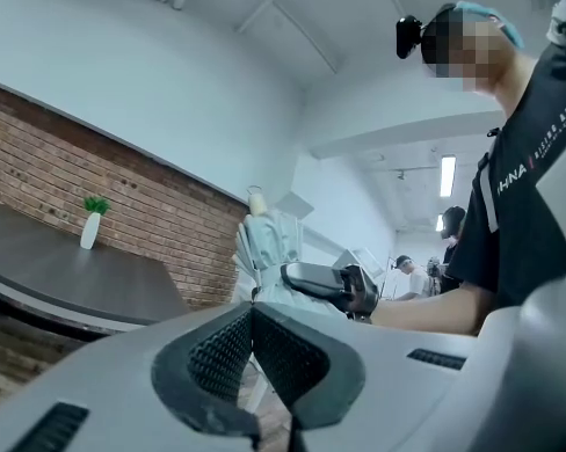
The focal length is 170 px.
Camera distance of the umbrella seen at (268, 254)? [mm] 221 millimeters.
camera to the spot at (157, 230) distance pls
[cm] 104.5 centimeters.
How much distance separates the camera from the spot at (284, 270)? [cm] 18.9 centimeters.
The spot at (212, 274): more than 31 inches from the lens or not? Yes.
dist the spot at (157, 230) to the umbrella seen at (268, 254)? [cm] 119.6 centimeters.
